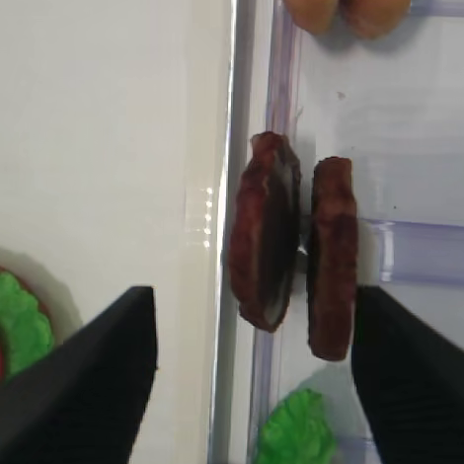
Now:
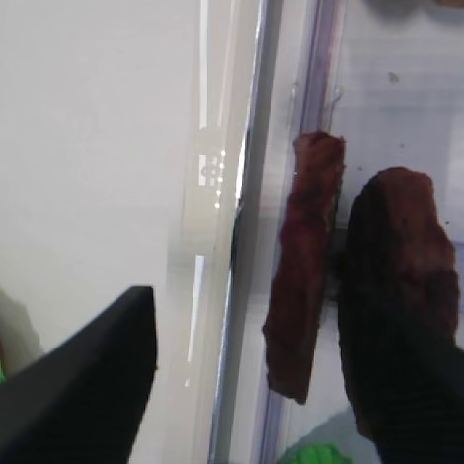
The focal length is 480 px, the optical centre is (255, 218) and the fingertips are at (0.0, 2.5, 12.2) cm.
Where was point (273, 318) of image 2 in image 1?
[232, 253]
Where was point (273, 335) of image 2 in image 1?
[233, 265]
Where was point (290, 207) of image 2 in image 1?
[242, 180]
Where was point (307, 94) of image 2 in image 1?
[274, 111]
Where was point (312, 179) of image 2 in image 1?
[257, 161]
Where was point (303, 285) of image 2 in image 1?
[248, 228]
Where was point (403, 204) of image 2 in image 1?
[324, 177]
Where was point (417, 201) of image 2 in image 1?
[334, 174]
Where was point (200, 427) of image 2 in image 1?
[207, 382]
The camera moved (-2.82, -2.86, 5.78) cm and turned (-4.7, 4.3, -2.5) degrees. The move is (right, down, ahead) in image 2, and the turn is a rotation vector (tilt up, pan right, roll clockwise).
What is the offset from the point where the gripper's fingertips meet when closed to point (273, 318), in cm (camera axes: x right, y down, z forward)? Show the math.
In image 1: (232, 253)
Lens distortion: small
With the camera's turn undone = (232, 253) rotated by (4.7, -4.3, 2.5) degrees = (195, 212)
Shift in y = 212 - 318 = -106 px
Pixels from centre = 212 - 218 = -6 px
Depth = (focal length × move down - pixels from centre × move ahead) / shift = (480 × (-2.86) - (-6) × 5.78) / (-106) = (-1372.8 - (-34.68)) / (-106) = -1338.12 / (-106) = 12.6 cm
Right of the camera = (x - centre x) × depth / focal length = (273 - 255) × 12.6 / 480 = 0.5 cm
Down from the camera = (y - centre y) × depth / focal length = (318 - 218) × 12.6 / 480 = 2.6 cm
Offset = (right, down, depth) - fingertips = (0.5, 2.6, 12.6) - (0.0, 2.5, 12.2) = (0.5, 0.1, 0.4) cm
Between the fingers? yes
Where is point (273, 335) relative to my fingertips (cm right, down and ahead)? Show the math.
In image 1: (233, 265)
Lens distortion: small
With the camera's turn undone = (233, 265) rotated by (4.7, -4.3, 2.5) degrees = (196, 224)
Shift in y = 224 - 335 = -111 px
Pixels from centre = 224 - 218 = 6 px
Depth = (focal length × move down - pixels from centre × move ahead) / shift = (480 × (-2.86) - 6 × 5.78) / (-111) = (-1372.8 - 34.68) / (-111) = -1407.48 / (-111) = 12.7 cm
Right of the camera = (x - centre x) × depth / focal length = (273 - 255) × 12.7 / 480 = 0.5 cm
Down from the camera = (y - centre y) × depth / focal length = (335 - 218) × 12.7 / 480 = 3.1 cm
Offset = (right, down, depth) - fingertips = (0.5, 3.1, 12.7) - (0.0, 2.5, 12.2) = (0.5, 0.6, 0.5) cm
Between the fingers? yes
